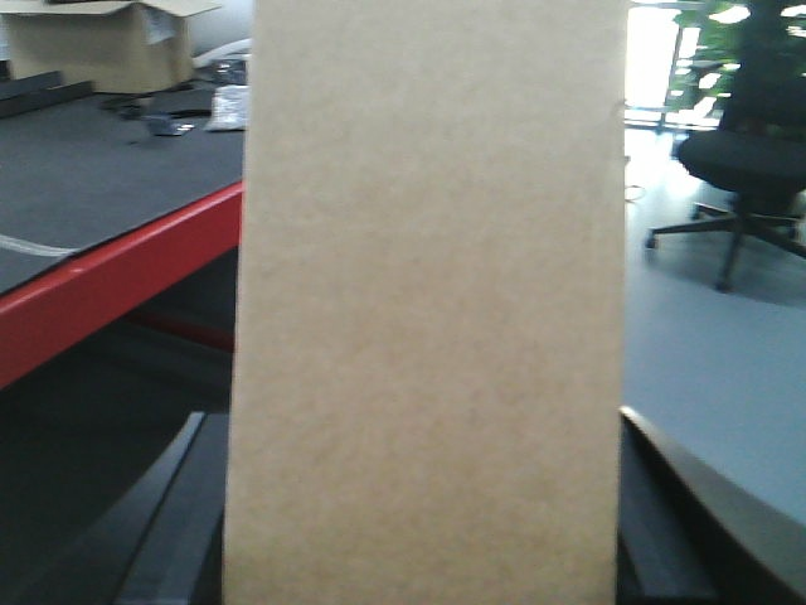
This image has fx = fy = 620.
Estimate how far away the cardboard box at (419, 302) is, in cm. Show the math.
Real span ≈ 4.9 cm
Edge pixels: (238, 297), (622, 308)
Apparent span = √((622 − 238)² + (308 − 297)²) = 384 px
Depth = focal length × real span ÷ apparent span = 620 × 4.9 ÷ 384 = 7.9 cm
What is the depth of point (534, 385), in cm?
7.9
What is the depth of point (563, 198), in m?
0.080
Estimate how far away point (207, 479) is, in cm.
8.7
